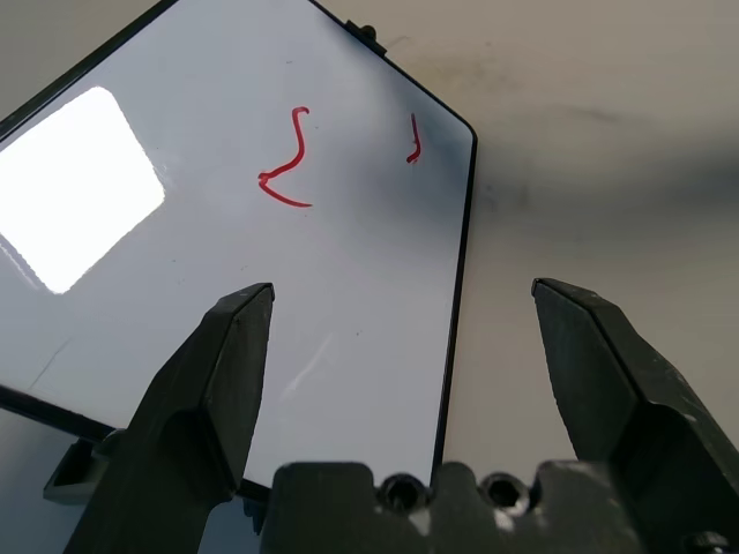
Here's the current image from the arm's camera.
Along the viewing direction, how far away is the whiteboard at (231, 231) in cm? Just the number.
10.7
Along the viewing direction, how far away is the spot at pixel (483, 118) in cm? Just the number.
22.8
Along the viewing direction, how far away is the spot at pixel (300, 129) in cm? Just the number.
13.8
